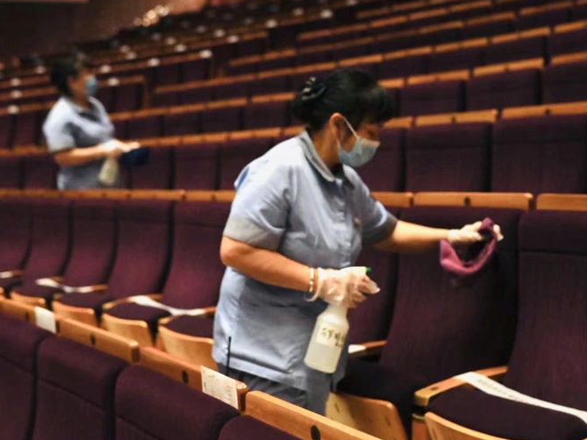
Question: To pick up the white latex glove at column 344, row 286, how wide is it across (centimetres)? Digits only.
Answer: 9

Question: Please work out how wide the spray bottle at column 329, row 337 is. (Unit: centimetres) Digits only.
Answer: 8

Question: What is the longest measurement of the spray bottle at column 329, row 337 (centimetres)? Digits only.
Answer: 26

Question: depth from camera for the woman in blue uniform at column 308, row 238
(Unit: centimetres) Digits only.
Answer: 257

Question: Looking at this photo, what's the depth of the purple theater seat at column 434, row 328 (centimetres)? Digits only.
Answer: 305

